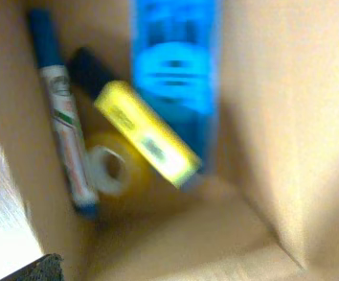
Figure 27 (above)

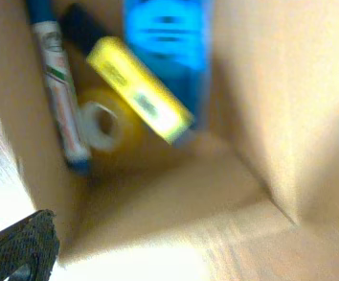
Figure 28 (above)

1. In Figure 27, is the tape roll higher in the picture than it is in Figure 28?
no
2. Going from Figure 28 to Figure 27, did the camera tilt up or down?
up
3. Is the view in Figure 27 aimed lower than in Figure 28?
no
